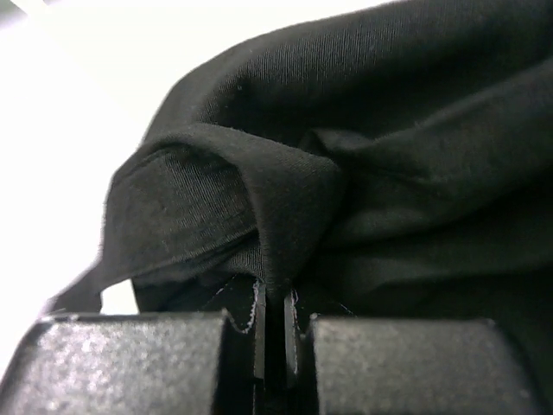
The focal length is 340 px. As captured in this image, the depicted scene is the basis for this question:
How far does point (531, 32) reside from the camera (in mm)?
118

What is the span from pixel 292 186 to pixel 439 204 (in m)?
0.061

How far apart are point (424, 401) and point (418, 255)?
0.118m

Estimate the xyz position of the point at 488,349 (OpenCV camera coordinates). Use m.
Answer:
(0.020, 0.013, 0.031)

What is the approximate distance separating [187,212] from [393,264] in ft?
0.279

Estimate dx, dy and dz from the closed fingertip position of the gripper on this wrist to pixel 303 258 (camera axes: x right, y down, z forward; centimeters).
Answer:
(0.9, -0.4, -4.0)

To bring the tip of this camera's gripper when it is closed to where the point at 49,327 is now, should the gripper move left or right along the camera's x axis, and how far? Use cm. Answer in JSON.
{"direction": "left", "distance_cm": 2.1}

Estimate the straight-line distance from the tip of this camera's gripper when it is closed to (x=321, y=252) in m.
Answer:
0.021

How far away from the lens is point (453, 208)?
0.124 meters

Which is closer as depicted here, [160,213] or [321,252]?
[160,213]

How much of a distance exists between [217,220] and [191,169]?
17 millimetres

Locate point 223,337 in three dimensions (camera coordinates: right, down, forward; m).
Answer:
(-0.006, 0.013, 0.034)

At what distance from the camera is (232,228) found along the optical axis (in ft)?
0.336

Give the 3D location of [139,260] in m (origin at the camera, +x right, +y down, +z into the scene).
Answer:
(-0.046, 0.016, 0.111)

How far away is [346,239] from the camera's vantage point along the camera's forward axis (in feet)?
0.447

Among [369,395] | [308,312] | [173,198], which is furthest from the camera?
[173,198]

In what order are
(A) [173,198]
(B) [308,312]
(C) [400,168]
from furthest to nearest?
(C) [400,168]
(A) [173,198]
(B) [308,312]

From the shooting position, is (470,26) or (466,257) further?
(466,257)

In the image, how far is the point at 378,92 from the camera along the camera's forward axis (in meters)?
0.129

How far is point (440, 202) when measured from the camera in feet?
0.410

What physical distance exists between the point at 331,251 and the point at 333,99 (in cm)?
6.0

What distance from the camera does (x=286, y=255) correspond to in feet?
0.328

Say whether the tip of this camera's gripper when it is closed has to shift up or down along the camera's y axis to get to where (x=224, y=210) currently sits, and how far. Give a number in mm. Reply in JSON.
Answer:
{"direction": "up", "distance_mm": 20}

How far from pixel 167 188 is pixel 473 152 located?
106mm

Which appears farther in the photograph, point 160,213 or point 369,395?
point 160,213

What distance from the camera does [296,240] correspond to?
104 mm

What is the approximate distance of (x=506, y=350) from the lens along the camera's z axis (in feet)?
0.103
